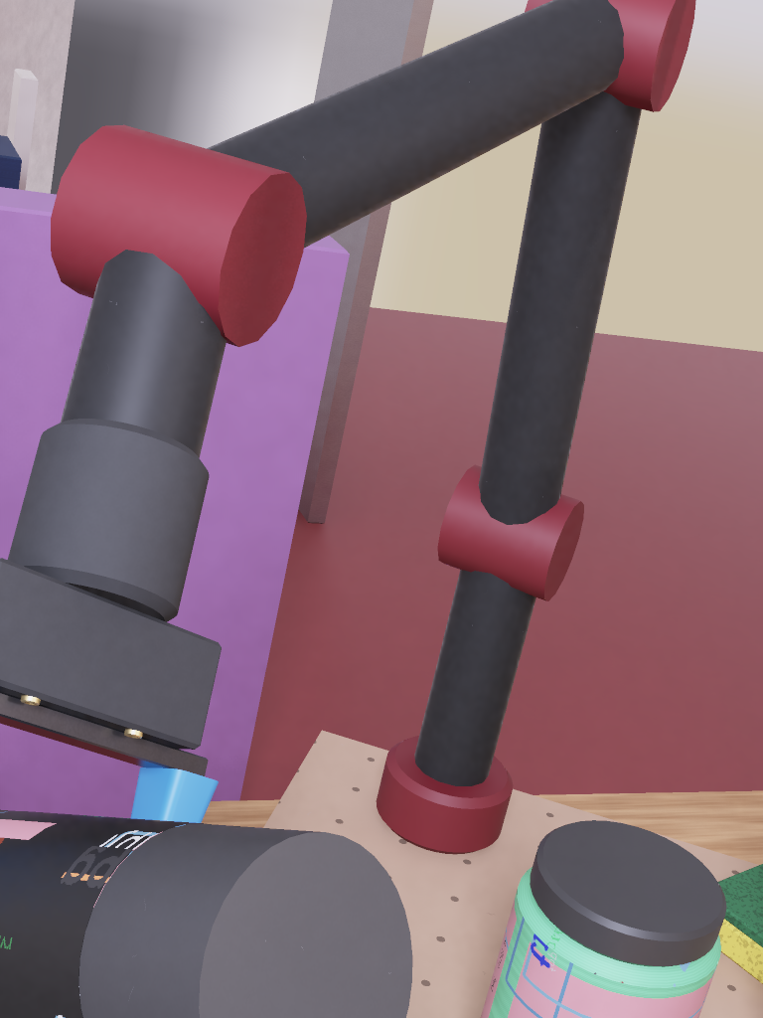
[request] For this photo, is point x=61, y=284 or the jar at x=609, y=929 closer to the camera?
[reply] The jar at x=609, y=929.
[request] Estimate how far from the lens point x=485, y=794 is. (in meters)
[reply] 0.80 m.
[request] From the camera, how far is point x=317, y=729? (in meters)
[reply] 2.62 m.
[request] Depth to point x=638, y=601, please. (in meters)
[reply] 3.43 m.
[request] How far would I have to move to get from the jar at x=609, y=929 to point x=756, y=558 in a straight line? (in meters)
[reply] 3.42 m.
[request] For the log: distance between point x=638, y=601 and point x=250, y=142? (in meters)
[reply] 3.04 m.
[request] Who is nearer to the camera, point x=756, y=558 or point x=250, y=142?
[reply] Point x=250, y=142.
